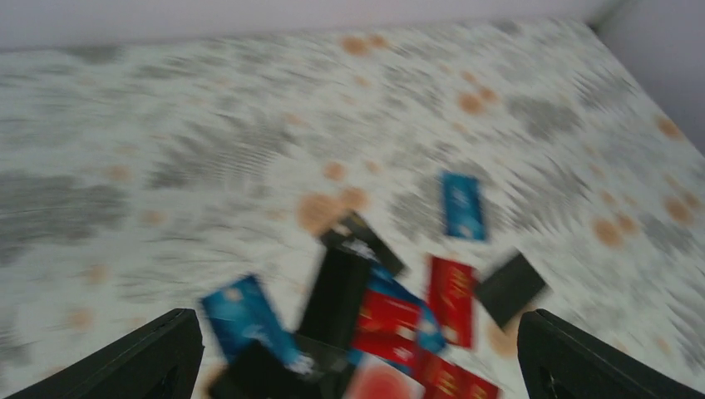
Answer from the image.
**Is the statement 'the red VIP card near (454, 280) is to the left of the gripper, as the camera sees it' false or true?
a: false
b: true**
a

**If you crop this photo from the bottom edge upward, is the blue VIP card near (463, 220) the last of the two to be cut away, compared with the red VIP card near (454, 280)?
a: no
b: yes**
b

